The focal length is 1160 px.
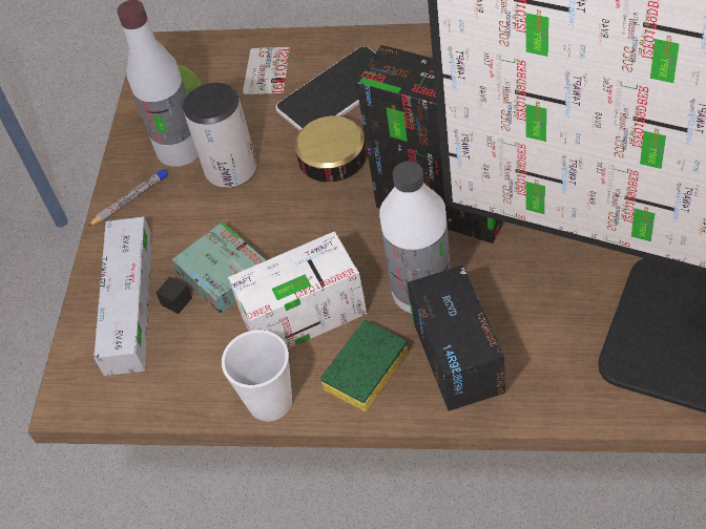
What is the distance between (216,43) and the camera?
1.585 metres

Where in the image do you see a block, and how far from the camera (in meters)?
[173,295], 1.307 meters

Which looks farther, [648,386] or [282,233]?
[282,233]

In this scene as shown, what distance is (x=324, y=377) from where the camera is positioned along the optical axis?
122.1 cm

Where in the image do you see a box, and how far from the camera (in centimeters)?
(215, 265), 132.1 centimeters

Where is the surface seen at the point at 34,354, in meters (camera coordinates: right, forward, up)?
(-0.633, 2.321, -0.178)

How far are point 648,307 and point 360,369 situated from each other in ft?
1.037

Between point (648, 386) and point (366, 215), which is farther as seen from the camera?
point (366, 215)

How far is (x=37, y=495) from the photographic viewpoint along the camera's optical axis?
2132mm

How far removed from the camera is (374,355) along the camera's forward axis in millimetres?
1230

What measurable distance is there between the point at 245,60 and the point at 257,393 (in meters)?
0.567

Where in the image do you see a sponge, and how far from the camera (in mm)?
[365, 365], 1224 mm

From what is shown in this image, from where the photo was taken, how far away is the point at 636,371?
119.8cm

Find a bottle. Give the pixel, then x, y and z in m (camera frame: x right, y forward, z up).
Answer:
(413, 231), at (0.061, 1.169, 0.033)

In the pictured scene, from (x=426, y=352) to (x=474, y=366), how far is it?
0.328ft

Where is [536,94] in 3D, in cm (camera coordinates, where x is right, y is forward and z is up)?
(16.2, 102.8, 15.0)

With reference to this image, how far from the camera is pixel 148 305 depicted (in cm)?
133.5

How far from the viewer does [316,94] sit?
149.3cm

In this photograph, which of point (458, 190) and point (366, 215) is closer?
point (458, 190)

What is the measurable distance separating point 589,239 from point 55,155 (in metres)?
1.752

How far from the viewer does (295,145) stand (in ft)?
4.633
